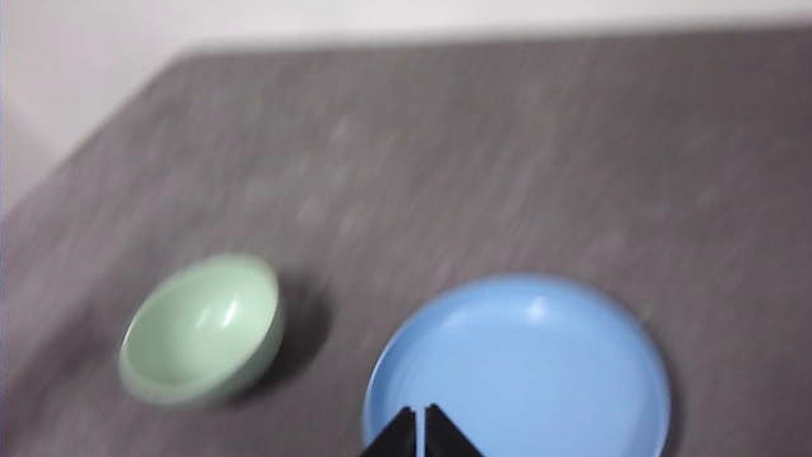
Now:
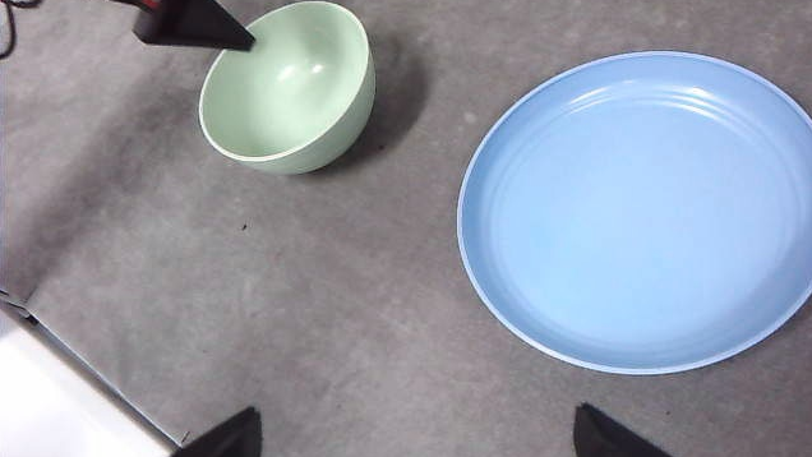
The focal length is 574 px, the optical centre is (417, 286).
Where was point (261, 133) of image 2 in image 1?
[180, 369]
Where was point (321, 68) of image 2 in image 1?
[233, 314]
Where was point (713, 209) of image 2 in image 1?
[569, 396]
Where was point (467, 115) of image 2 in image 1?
[365, 340]
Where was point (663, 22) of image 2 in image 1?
[510, 256]
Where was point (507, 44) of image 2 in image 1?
[392, 280]
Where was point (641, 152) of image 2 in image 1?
[507, 356]
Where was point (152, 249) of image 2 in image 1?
out of view
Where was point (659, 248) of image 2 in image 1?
[534, 433]
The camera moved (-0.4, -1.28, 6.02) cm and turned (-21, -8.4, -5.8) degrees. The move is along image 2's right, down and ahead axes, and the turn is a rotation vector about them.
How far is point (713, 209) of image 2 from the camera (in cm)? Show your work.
Same point in image 1: (569, 396)
Lens distortion: small
With the camera's turn undone = (569, 396) rotated by (21, 8.4, 5.8) degrees = (661, 203)
Parallax in x = 661 − 713 = -52 px
Pixels from centre = 661 − 417 = 244 px
Depth = (focal length × move right − pixels from centre × move ahead) ÷ parallax = (574 × (-0.4) − 244 × 6.02) ÷ (-52) = (-229.6 − 1468.88) ÷ (-52) = -1698.48 ÷ (-52) = 32.7 cm
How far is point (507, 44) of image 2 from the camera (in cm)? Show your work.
Same point in image 1: (392, 280)
Lens distortion: small
With the camera's turn undone = (392, 280) rotated by (21, 8.4, 5.8) degrees = (491, 60)
Parallax in x = 491 − 507 = -16 px
Pixels from centre = 491 − 417 = 74 px
Depth = (focal length × move right − pixels from centre × move ahead) ÷ parallax = (574 × (-0.4) − 74 × 6.02) ÷ (-16) = (-229.6 − 445.48) ÷ (-16) = -675.08 ÷ (-16) = 42.2 cm
